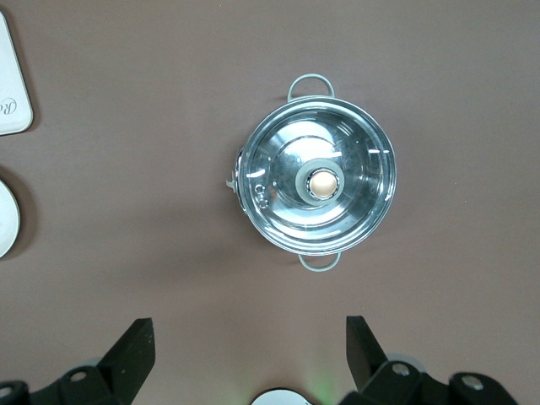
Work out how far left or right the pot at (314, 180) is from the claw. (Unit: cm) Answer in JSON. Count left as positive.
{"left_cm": -7}
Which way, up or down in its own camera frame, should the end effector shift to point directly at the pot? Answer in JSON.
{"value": "up"}
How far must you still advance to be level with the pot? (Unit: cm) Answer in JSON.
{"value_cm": 29}
